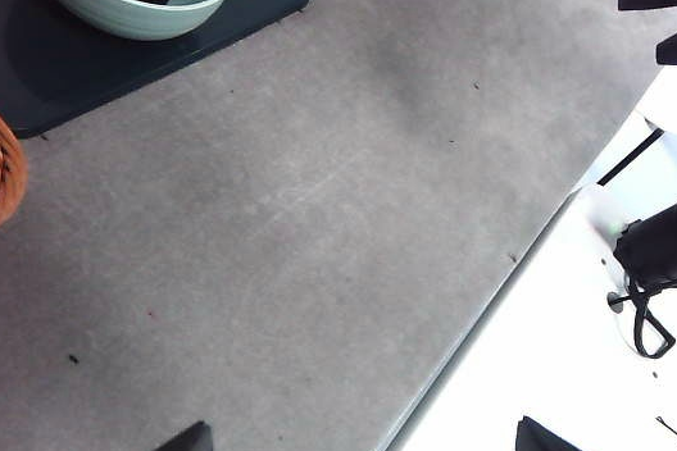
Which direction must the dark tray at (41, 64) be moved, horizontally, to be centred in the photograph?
right
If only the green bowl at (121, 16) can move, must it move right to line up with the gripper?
yes
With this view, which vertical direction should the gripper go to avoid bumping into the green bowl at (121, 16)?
down
